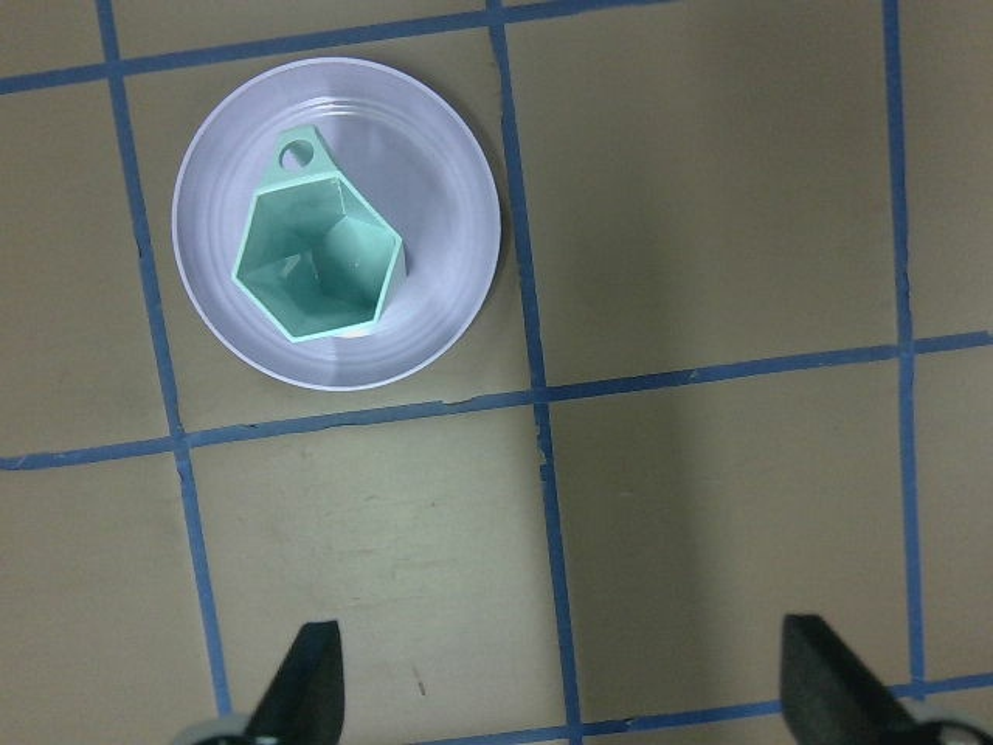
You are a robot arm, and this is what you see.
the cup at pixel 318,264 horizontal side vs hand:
left
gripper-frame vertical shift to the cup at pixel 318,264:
up by 0.094 m
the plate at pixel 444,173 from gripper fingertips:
0.348 m
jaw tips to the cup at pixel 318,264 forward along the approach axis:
0.312 m
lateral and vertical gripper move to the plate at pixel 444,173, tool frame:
left by 0.050 m, then up by 0.150 m
